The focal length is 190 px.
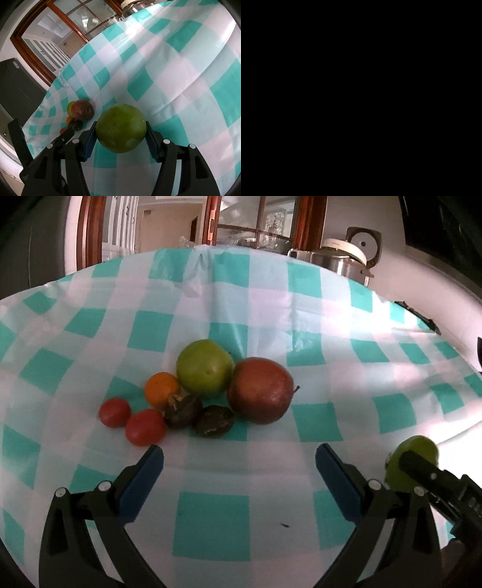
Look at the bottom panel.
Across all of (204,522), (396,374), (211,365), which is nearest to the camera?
(204,522)

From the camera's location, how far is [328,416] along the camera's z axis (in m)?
0.21

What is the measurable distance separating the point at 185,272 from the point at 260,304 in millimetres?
115

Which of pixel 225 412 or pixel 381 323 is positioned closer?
pixel 225 412

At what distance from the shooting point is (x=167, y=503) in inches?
4.62

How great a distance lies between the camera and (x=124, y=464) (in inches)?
5.25

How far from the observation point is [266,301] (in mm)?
225

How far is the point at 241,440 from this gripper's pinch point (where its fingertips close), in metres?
0.04

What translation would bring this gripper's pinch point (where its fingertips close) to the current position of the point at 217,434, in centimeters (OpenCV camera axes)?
(-2.0, -0.1, 2.5)

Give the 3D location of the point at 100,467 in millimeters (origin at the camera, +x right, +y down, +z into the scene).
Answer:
(-127, 66, 124)

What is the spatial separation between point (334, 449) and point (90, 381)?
0.27m

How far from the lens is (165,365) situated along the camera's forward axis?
0.22m

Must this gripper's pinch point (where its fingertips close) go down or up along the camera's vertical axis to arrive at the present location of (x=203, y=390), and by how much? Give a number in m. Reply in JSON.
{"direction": "up", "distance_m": 0.039}

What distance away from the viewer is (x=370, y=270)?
0.64 m

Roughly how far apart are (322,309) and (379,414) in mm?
167

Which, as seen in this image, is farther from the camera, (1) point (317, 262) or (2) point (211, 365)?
(1) point (317, 262)

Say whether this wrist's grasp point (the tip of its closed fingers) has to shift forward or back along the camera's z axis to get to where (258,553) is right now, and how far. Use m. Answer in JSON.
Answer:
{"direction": "back", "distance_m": 0.034}

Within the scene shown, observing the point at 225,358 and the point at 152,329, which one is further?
the point at 152,329

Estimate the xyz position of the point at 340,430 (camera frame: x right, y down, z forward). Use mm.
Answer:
(116, 41, 193)

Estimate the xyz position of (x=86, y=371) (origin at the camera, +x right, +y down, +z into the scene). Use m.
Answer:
(-0.168, -0.025, 0.151)

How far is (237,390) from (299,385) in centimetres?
10.2

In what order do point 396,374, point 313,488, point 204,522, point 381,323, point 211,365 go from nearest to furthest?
1. point 204,522
2. point 313,488
3. point 211,365
4. point 396,374
5. point 381,323

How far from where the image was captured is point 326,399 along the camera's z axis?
217 mm

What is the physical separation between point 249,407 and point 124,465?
0.405 ft

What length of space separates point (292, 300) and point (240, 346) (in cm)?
10.0

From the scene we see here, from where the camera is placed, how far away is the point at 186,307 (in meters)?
0.22

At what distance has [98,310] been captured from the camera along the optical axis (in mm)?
191
